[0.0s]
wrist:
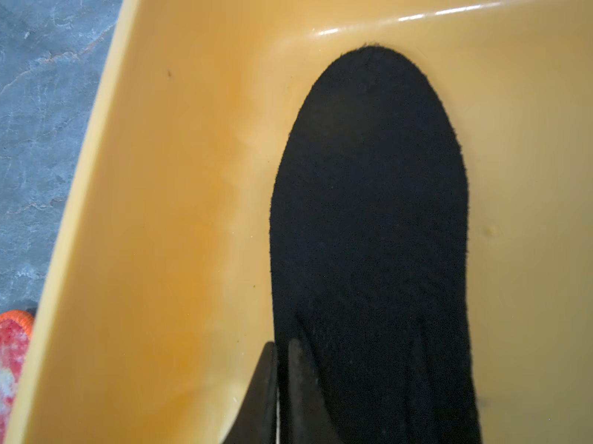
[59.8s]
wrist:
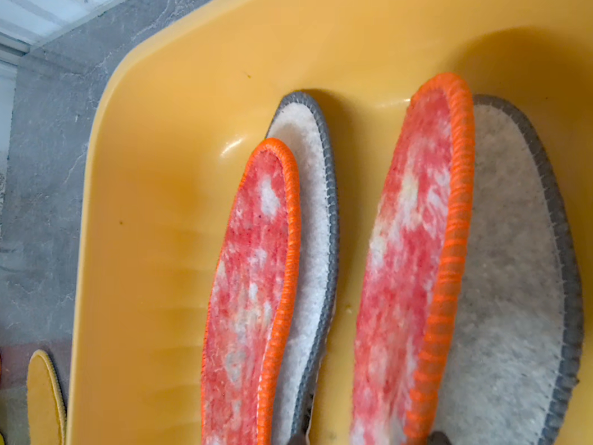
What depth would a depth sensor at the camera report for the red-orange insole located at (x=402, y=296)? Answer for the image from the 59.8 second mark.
0.097 metres
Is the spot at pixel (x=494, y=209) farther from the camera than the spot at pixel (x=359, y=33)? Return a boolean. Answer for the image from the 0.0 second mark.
False
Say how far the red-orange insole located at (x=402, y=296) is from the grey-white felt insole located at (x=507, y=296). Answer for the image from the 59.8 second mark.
0.047 metres
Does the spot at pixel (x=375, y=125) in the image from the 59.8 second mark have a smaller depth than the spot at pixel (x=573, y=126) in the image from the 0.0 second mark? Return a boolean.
False
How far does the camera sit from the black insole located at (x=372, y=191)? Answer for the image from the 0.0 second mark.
0.108 metres
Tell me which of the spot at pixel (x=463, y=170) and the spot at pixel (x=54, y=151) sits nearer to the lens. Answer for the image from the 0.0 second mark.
The spot at pixel (x=463, y=170)
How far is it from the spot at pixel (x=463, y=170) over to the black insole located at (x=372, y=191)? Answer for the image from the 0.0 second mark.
0.035 metres
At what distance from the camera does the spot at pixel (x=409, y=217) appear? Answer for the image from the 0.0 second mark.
0.103 metres
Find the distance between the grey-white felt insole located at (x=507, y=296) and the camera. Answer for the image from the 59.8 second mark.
0.117 metres
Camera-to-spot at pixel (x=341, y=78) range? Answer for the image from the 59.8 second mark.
0.170 metres
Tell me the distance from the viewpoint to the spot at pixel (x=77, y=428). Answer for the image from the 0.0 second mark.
0.065 metres
